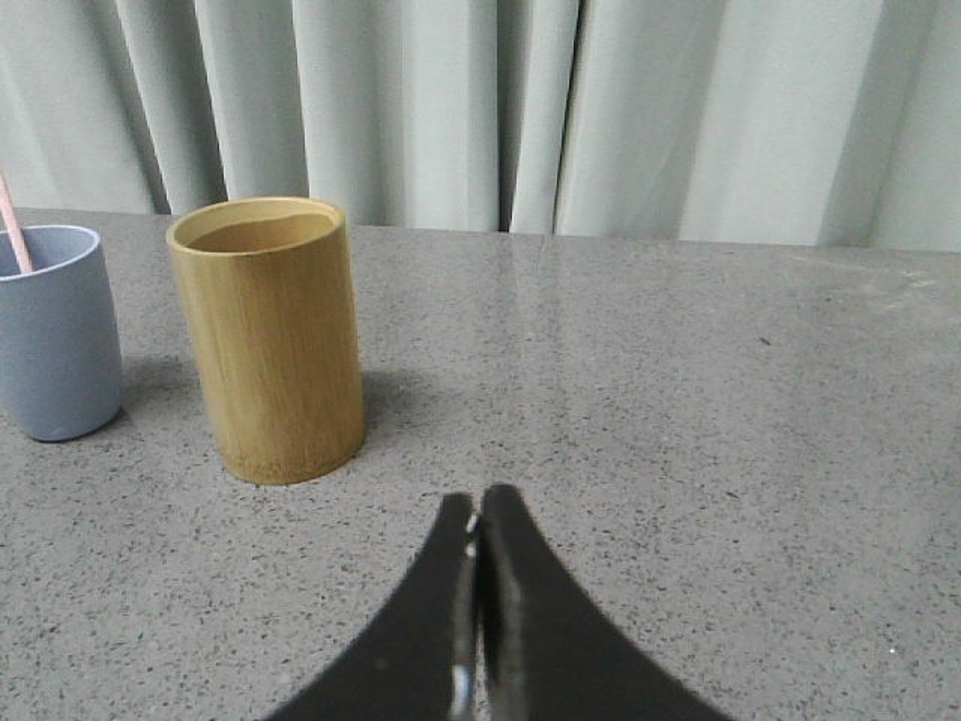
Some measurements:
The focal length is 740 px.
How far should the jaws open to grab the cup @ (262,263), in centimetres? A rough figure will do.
Maybe 8cm.
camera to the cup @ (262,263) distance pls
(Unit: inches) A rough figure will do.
Looks like 13in.
